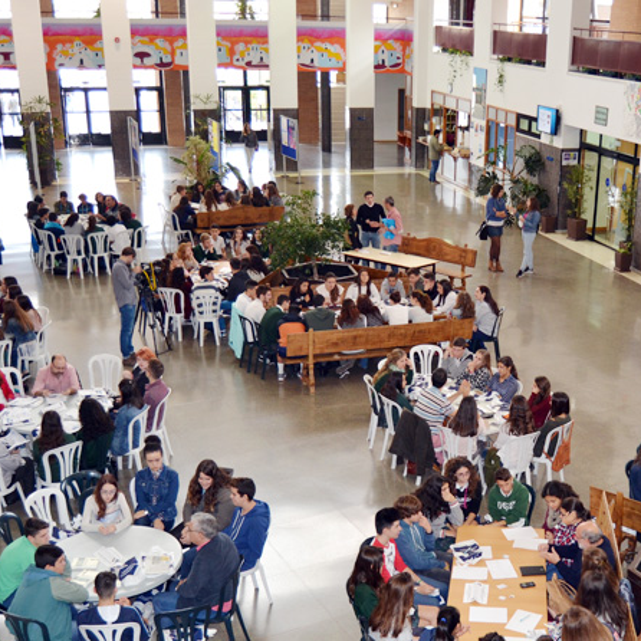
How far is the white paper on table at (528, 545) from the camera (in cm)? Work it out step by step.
Edge pixels: (513, 542), (547, 543)
Physical size ≈ 25.9 cm
Size in the image = √((547 − 513)² + (543 − 542)²) = 34 px
Focal length ≈ 920 px
Distance from the camera = focal length × physical size / size in the image = 920 × 25.9 / 34 = 700.8 cm
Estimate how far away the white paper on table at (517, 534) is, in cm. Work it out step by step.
Edge pixels: (504, 535), (536, 531)
Physical size ≈ 25.1 cm
Size in the image = √((536 − 504)² + (535 − 531)²) = 32 px
Distance from the camera = focal length × physical size / size in the image = 920 × 25.1 / 32 = 721.6 cm
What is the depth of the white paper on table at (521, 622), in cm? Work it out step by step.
Edge pixels: (505, 625), (538, 634)
Physical size ≈ 22.4 cm
Size in the image = √((538 − 505)² + (634 − 625)²) = 34 px
Distance from the camera = focal length × physical size / size in the image = 920 × 22.4 / 34 = 606.1 cm
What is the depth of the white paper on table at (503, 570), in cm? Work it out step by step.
Edge pixels: (487, 569), (515, 569)
Physical size ≈ 20.3 cm
Size in the image = 515 − 487 = 28 px
Distance from the camera = focal length × physical size / size in the image = 920 × 20.3 / 28 = 667.0 cm
